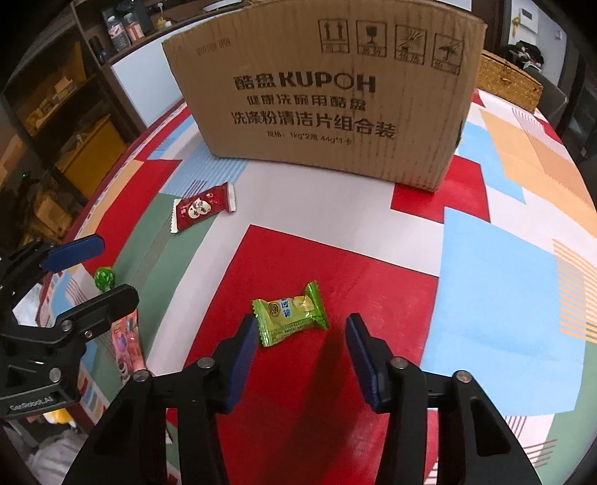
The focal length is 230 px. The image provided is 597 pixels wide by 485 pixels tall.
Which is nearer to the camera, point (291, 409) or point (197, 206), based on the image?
point (291, 409)

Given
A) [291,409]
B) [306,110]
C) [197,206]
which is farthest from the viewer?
[197,206]

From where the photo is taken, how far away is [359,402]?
0.115m

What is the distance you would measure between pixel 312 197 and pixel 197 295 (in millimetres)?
121

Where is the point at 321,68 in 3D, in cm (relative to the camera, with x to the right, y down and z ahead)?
(1.2, -11.6, 10.6)

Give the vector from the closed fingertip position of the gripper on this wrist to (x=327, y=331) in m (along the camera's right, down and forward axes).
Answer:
(0.015, 0.010, 0.008)

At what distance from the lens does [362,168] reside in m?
0.175

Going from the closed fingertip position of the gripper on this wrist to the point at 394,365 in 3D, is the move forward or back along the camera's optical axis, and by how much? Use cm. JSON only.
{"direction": "back", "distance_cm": 5.5}

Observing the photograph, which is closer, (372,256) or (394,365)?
(394,365)

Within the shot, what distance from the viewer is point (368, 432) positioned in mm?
104

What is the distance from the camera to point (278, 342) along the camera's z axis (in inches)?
5.33

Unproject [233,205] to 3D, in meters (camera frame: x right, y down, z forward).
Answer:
(-0.058, -0.044, 0.187)

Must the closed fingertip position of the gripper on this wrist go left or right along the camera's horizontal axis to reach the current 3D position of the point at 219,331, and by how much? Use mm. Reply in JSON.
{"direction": "left", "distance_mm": 59}

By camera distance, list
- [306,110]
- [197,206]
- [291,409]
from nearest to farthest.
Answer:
[291,409]
[306,110]
[197,206]

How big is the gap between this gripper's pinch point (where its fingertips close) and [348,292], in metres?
0.037

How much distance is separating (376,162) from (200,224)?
159mm

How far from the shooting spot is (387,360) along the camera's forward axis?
7.8cm

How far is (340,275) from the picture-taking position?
153mm

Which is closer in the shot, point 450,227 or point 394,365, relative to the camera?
point 394,365

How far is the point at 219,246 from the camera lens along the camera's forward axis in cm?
17.8

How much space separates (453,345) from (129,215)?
34.5 cm

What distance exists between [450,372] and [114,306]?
0.202 metres

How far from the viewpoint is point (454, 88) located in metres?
0.082

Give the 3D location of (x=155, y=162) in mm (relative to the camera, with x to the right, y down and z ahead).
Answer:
(-212, -137, 263)

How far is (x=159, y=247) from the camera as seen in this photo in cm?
19.0

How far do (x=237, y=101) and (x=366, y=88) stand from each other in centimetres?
10.2

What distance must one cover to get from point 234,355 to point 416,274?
125mm
